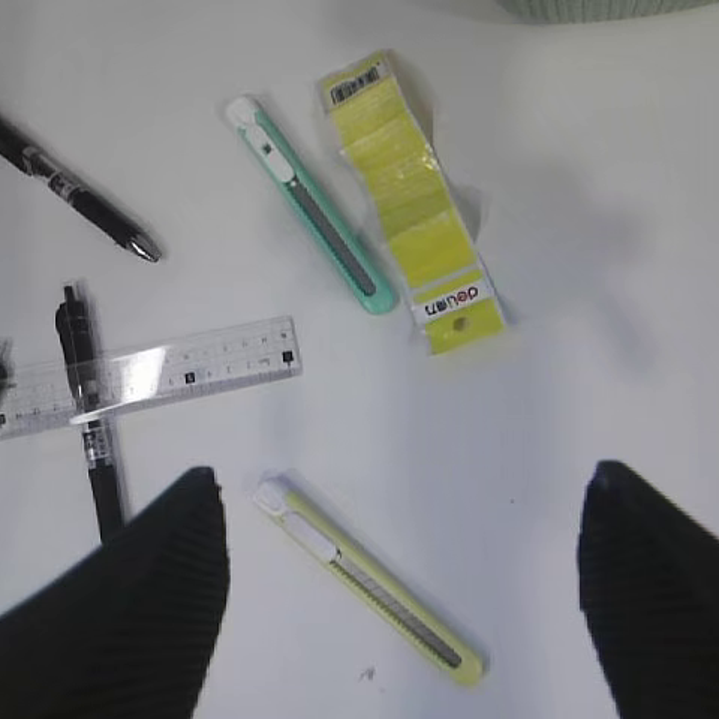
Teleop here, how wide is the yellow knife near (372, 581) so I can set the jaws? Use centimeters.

1.7

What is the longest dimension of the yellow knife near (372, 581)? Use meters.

0.129

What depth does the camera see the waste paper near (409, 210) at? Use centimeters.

33.7

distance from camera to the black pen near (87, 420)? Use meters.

0.370

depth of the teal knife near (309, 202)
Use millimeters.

350

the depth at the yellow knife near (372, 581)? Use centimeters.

33.1

